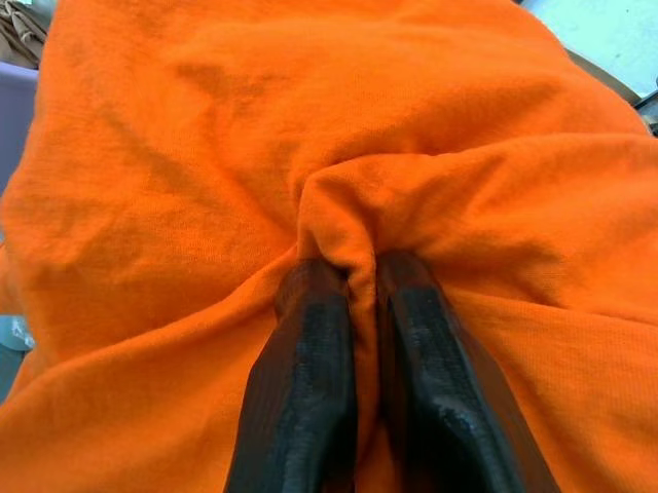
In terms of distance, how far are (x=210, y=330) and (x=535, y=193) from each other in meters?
0.078

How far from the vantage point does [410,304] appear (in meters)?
0.071

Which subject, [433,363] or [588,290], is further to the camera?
[588,290]

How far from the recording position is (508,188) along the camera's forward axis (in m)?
0.089

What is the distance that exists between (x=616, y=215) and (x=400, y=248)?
0.157 feet

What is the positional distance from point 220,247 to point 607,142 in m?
0.093

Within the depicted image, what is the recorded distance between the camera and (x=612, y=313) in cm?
8.4

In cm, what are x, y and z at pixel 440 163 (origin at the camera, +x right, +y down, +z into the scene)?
(2.3, -1.6, 8.9)

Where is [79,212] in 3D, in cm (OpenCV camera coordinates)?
(-5.9, -0.7, 9.9)

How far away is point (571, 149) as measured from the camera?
0.308 feet

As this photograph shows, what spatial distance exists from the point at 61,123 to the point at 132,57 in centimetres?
2.5

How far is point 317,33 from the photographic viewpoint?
0.330 feet

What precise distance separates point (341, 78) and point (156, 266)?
6.0 centimetres

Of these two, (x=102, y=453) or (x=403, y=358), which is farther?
(x=102, y=453)

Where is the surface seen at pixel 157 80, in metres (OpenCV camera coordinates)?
(-0.044, -0.040, 0.106)

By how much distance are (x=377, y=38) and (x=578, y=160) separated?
2.16 inches

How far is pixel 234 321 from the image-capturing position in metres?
0.095

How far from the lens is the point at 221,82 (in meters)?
0.102

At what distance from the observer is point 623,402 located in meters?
0.075

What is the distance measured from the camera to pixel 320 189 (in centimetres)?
8.5

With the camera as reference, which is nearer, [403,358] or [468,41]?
[403,358]
